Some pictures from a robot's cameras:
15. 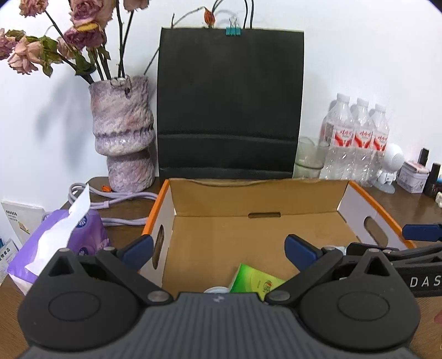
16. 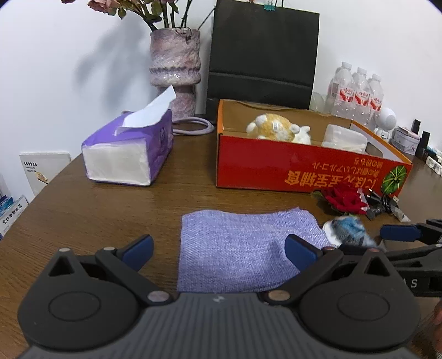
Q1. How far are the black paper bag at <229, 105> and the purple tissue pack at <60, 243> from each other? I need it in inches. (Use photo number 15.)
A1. 12.3 inches

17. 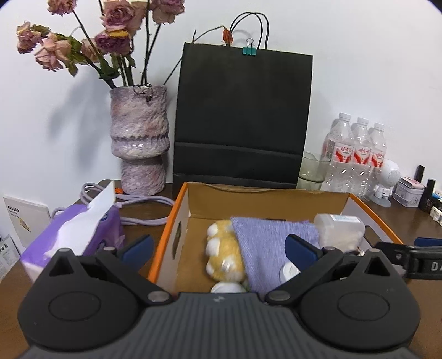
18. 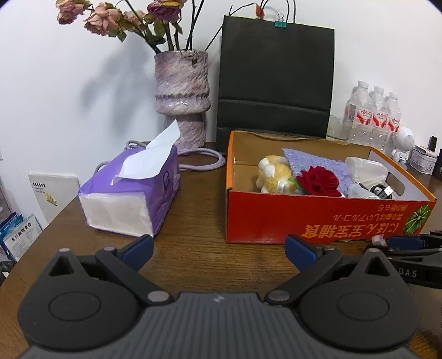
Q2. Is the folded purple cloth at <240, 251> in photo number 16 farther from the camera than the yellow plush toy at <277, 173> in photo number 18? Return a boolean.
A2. false

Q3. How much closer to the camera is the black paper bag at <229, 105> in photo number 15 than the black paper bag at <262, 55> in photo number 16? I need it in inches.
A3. 2.8 inches

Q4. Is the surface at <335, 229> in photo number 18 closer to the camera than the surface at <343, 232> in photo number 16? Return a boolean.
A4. false

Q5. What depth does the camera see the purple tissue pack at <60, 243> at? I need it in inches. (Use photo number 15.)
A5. 5.9 inches

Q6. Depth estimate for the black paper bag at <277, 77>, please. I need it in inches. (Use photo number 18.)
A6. 15.1 inches

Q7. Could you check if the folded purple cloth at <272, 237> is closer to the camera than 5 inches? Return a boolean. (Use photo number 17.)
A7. false

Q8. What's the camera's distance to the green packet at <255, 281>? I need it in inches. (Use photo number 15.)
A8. 7.7 inches

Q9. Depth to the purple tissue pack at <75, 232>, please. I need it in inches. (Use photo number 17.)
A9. 7.0 inches

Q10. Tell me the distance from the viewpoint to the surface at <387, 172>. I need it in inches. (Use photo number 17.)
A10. 17.3 inches

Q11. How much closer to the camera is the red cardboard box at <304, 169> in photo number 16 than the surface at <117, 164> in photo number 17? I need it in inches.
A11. 11.1 inches

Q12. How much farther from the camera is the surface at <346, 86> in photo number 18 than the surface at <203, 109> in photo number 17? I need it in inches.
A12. 3.5 inches

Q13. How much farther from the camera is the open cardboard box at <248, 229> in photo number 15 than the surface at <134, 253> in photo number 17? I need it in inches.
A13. 8.4 inches

